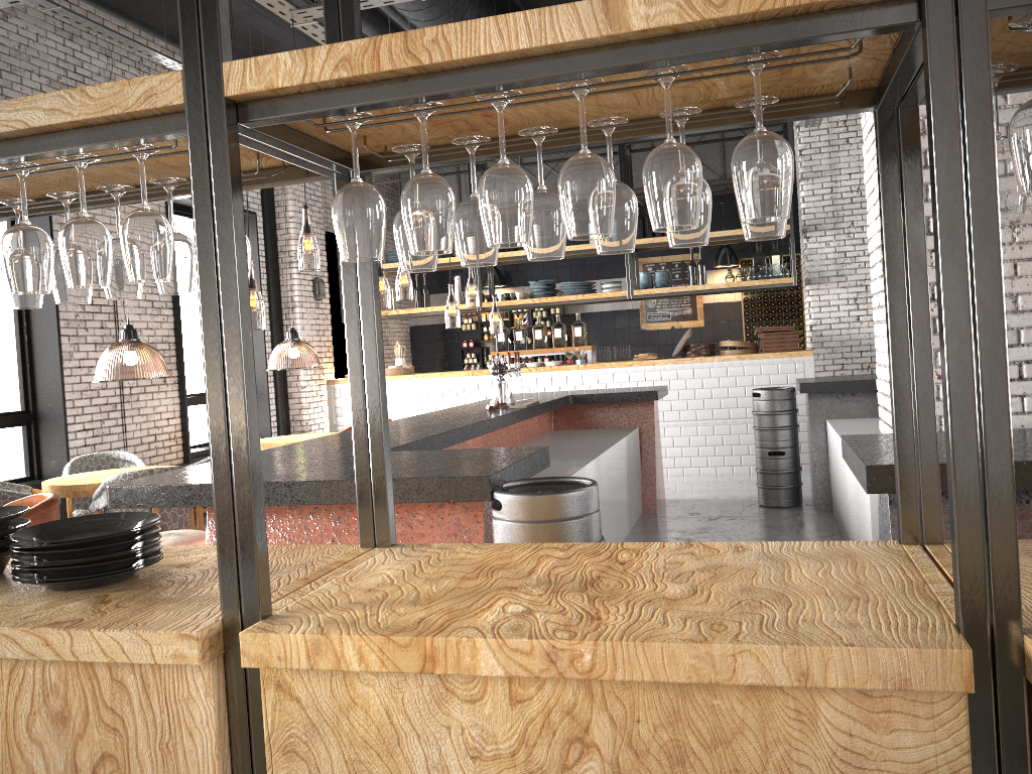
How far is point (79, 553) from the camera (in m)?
1.986
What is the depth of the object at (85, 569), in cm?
200.5
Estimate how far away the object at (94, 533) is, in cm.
200.6
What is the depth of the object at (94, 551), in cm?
200.5
